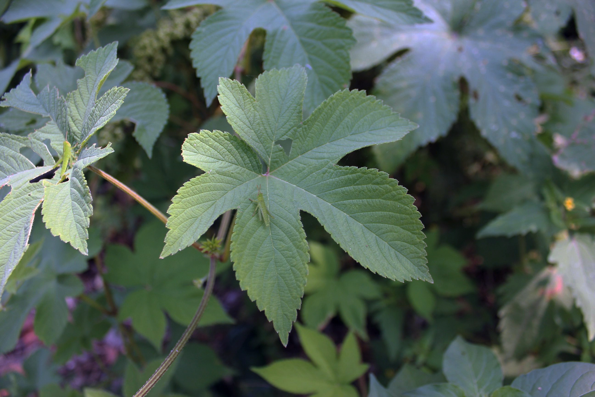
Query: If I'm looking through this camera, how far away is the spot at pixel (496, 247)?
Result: It's 40.7 cm away.
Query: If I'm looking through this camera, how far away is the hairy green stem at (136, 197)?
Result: It's 19.1 cm away.
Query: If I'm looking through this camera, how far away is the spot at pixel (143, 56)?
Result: It's 31.1 cm away.
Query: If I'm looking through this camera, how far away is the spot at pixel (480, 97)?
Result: It's 30.4 cm away.
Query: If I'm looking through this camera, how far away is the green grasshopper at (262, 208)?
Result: It's 17.9 cm away.
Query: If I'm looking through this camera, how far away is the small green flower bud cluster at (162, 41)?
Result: It's 31.4 cm away.
